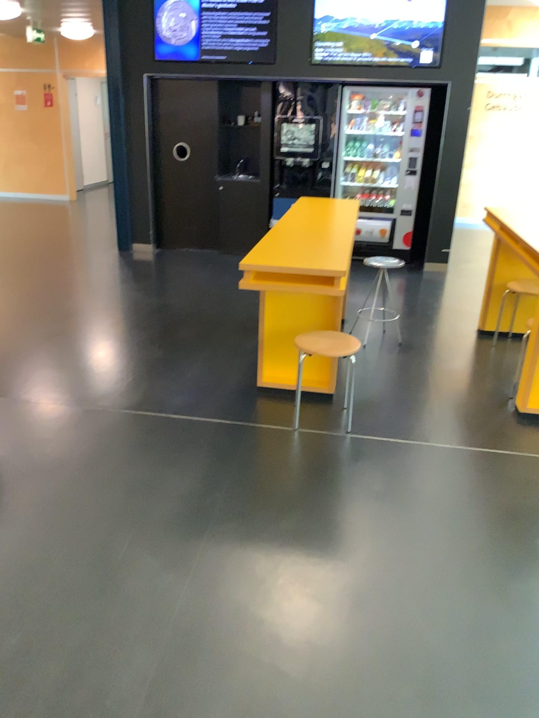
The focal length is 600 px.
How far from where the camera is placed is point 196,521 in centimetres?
243

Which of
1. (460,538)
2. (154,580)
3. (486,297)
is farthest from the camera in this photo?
(486,297)

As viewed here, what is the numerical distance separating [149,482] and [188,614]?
2.60ft

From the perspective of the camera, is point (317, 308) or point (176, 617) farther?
point (317, 308)

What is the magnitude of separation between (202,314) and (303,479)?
2.37 m

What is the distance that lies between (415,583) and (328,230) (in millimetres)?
2076

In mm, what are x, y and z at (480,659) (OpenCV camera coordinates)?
(655, 954, 1854)

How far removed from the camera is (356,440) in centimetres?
309

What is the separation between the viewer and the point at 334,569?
2.20 meters

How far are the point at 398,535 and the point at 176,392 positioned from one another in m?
1.64

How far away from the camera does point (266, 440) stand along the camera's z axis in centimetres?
306

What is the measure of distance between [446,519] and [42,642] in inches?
62.5

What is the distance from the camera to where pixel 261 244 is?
3.28 metres

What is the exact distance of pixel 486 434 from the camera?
3.16m

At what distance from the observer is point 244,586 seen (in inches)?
83.0

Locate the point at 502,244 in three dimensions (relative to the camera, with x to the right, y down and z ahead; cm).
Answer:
(175, -80, 447)

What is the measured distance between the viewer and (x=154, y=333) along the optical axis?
4.39m

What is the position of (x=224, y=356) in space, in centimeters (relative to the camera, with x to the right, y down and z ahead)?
(-30, 3, 407)

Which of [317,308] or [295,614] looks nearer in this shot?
[295,614]

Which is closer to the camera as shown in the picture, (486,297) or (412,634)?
(412,634)

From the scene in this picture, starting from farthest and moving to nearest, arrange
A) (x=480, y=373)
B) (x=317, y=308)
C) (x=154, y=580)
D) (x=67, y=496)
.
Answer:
(x=480, y=373) → (x=317, y=308) → (x=67, y=496) → (x=154, y=580)

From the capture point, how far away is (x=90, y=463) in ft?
9.17

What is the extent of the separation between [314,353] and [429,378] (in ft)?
3.15
